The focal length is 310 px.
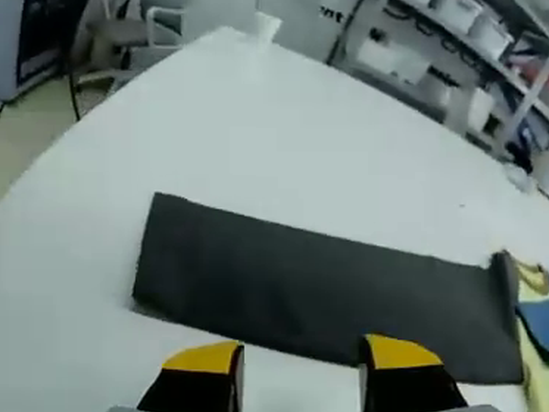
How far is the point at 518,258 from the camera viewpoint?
36.3cm

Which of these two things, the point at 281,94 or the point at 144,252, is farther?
the point at 281,94

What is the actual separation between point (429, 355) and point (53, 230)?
18.8 cm

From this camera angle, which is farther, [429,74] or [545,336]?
[429,74]

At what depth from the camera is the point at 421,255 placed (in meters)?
0.265

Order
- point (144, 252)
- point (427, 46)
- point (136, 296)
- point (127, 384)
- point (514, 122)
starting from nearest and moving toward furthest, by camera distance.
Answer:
point (127, 384) → point (136, 296) → point (144, 252) → point (514, 122) → point (427, 46)

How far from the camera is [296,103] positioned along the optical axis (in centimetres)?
45.0

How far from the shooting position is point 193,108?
1.028ft

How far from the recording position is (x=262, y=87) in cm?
45.3

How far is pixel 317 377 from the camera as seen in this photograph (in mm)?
143

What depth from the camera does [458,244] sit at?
31.3 centimetres

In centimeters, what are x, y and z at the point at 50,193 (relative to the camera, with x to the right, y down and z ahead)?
(-14.3, -0.7, 16.1)

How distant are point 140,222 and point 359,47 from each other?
1.991 m

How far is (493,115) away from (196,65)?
2.740 m

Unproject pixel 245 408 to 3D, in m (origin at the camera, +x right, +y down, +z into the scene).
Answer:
(-0.016, 0.091, 0.119)

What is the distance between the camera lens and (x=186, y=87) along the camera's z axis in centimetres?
34.8

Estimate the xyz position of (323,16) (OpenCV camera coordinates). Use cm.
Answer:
(34.7, -148.5, 211.3)

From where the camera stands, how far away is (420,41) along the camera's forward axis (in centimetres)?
217.0

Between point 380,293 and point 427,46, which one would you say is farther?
point 427,46

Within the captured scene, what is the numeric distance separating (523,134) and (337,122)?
3484 mm

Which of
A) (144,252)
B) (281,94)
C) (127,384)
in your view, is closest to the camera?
(127,384)

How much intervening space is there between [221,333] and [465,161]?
0.763m

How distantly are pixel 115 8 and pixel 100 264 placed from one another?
202.1 cm
